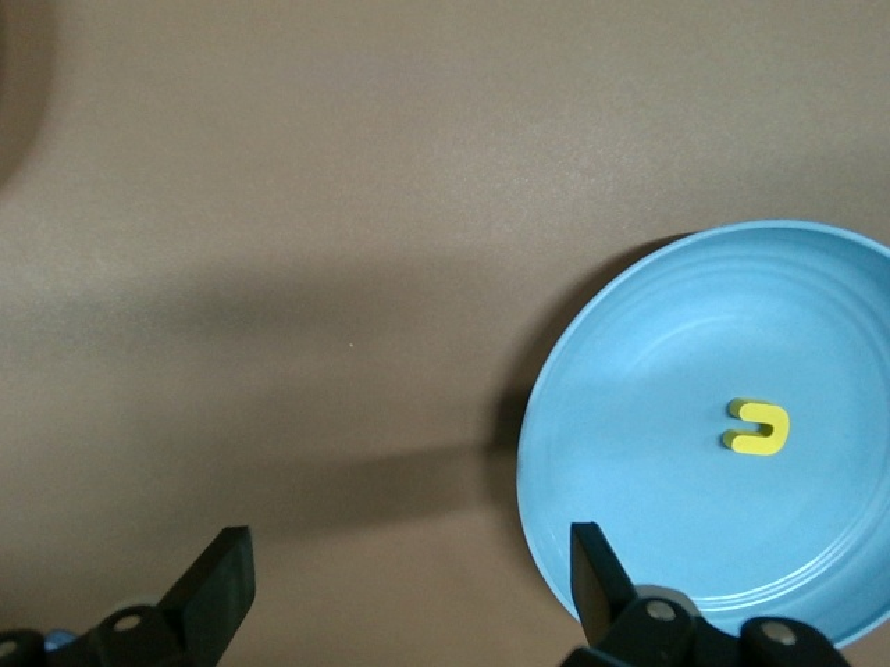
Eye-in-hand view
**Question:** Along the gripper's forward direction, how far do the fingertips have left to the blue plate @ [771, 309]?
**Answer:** Estimated 7.2 cm.

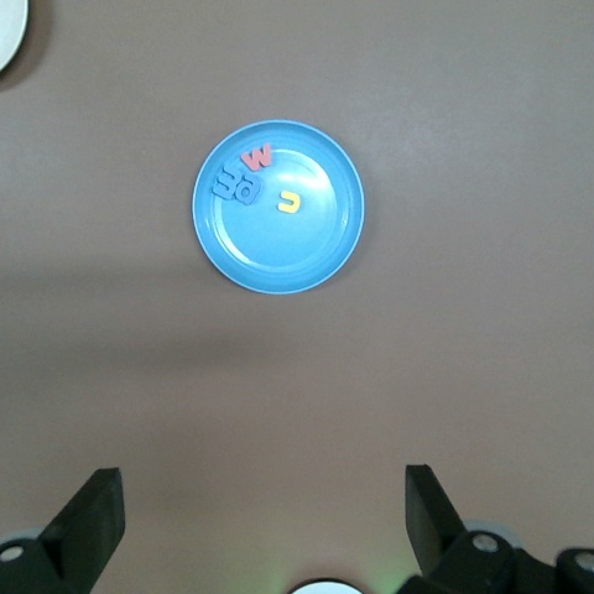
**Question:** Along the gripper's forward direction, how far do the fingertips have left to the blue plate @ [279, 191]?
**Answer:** Estimated 42.0 cm.

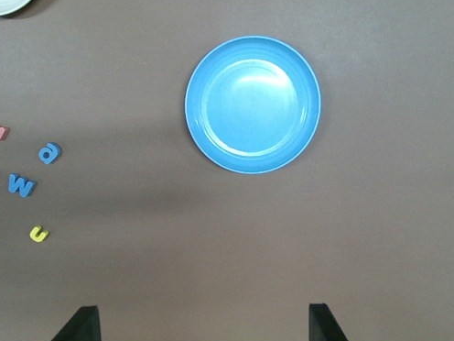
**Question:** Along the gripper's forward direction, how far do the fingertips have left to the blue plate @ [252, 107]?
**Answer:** Estimated 38.7 cm.

